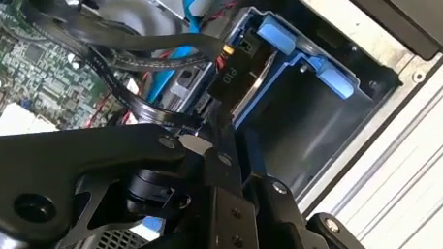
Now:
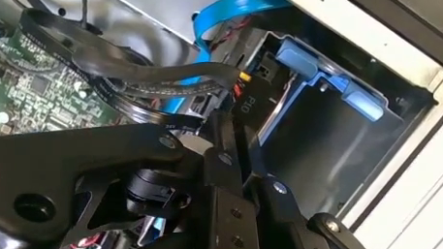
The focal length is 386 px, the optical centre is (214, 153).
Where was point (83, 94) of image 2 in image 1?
[76, 66]
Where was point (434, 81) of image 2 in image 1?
[400, 63]
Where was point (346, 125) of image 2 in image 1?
[322, 105]
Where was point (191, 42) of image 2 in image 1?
[181, 17]
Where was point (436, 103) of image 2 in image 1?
[401, 83]
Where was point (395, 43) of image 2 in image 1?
[365, 24]
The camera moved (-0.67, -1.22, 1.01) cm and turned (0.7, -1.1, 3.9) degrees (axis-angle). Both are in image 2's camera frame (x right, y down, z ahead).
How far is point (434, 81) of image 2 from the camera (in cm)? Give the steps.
In image 1: (400, 63)
Lens distortion: small
Corrected for the turn = (400, 63) rotated by (-0.7, 1.1, -3.9) degrees = (402, 54)
Shift in x = 402 - 434 = -32 px
Pixels from centre = 402 - 214 = 188 px
Depth = (focal length * move right - pixels from centre * move ahead) / shift = (386 * (-0.67) - 188 * 1.01) / (-32) = (-258.62 - 189.88) / (-32) = -448.5 / (-32) = 14.0 cm
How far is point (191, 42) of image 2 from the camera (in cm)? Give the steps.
In image 1: (181, 17)
Lens distortion: small
Corrected for the turn = (181, 17) rotated by (-0.7, 1.1, -3.9) degrees = (180, 25)
Shift in y = 25 - 42 = -17 px
Pixels from centre = 25 - 153 = -128 px
Depth = (focal length * move down - pixels from centre * move ahead) / shift = (386 * (-1.22) - (-128) * 1.01) / (-17) = (-470.92 - (-129.28)) / (-17) = -341.64 / (-17) = 20.1 cm
